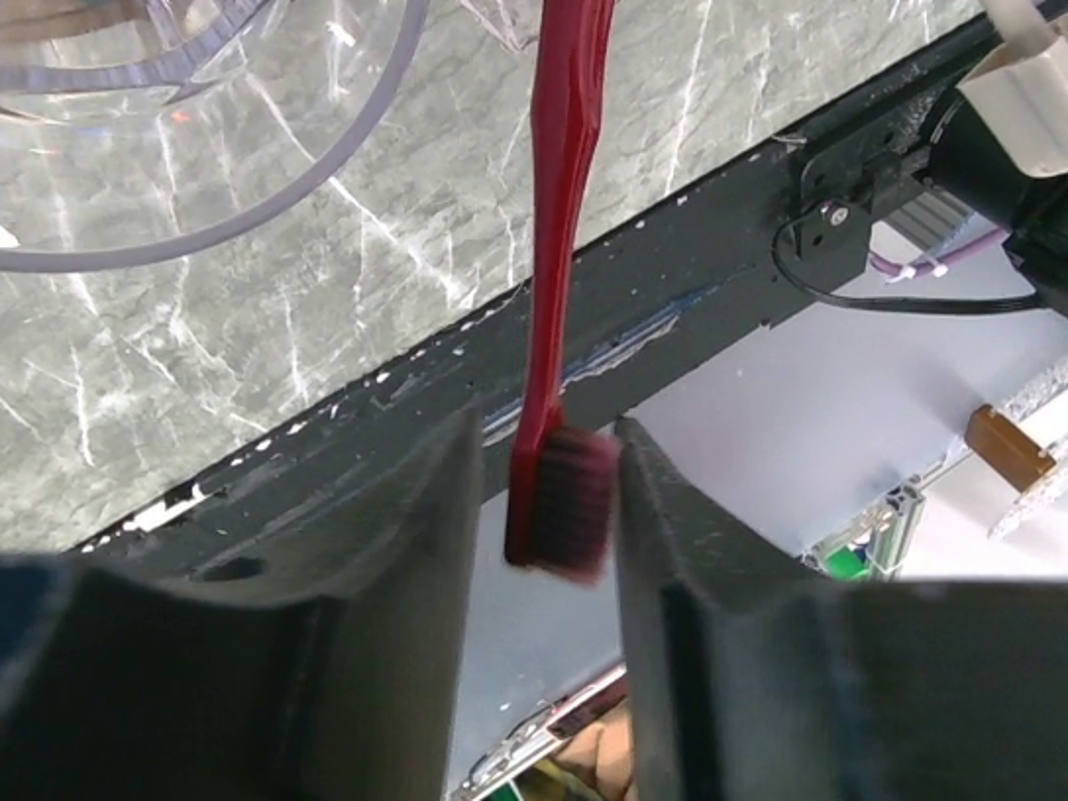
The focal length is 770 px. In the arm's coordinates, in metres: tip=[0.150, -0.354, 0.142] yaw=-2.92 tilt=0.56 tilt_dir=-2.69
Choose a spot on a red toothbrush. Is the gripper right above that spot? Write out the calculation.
Red toothbrush: pixel (562, 464)
Spot straight below the gripper: (339, 141)
Gap right in the image ≈ -0.007 m, after correcting for the viewing angle (in raw pixels, the point is right of the landing spot)
Gap up in the image ≈ 0.012 m, after correcting for the viewing angle (in raw pixels, the point is below the landing spot)
Image right, in the arm's axes = (cos(yaw), sin(yaw)) = (cos(-2.92), sin(-2.92)) = (-0.976, -0.220)
Image up, in the arm's axes = (-sin(yaw), cos(yaw)) = (0.220, -0.976)
Move = gap right × image right + gap up × image up = -0.007 × (-0.976, -0.220) + 0.012 × (0.220, -0.976) = (0.009, -0.010) m
Target = tip + move = (0.150, -0.354) + (0.009, -0.010) = (0.159, -0.364) m
Length of the move = √(0.009² + (-0.010)²) = 0.013 m
Lined up (within 0.02 m)? 0.013 < 0.02, so yes
